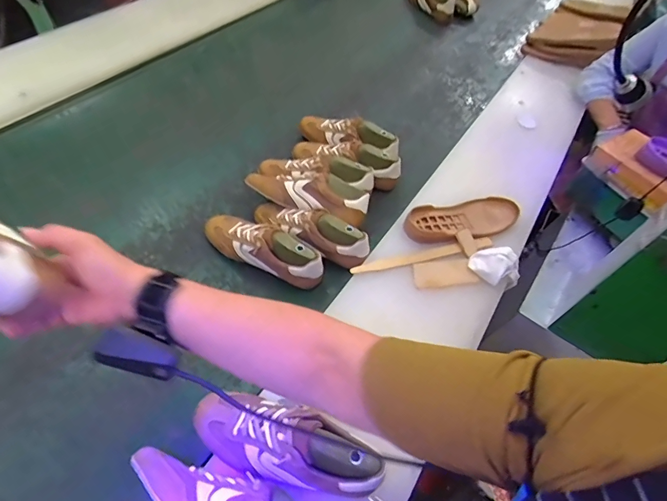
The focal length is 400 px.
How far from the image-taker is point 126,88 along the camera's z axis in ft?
3.588

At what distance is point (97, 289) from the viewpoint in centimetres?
38.1

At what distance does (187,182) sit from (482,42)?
1349 mm

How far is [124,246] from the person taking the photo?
2.564 feet

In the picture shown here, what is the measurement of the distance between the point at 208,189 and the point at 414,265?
19.52 inches

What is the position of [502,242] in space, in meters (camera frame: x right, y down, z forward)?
(0.341, -0.016, 0.811)

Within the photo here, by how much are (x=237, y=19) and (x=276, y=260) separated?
3.356 ft

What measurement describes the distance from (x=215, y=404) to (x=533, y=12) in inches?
88.26

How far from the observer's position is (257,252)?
741mm

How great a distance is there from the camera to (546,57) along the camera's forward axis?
51.80 inches

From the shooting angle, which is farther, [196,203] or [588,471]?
[196,203]

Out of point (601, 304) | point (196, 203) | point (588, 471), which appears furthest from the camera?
point (196, 203)

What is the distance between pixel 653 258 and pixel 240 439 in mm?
634

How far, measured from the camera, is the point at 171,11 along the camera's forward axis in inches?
44.44

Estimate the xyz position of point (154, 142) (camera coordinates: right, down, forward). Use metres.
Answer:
(-0.461, -0.277, 1.031)

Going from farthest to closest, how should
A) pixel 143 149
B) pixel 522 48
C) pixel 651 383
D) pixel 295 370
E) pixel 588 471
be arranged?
pixel 522 48 → pixel 143 149 → pixel 295 370 → pixel 651 383 → pixel 588 471

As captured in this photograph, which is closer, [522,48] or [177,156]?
[177,156]

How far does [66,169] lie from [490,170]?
119.9 cm

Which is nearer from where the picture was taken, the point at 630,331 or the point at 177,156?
the point at 630,331

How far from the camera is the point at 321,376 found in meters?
0.341

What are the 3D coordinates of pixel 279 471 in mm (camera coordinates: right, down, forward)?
(-68, 277, 500)

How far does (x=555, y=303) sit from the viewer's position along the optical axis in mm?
873

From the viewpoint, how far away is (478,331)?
70.7 centimetres
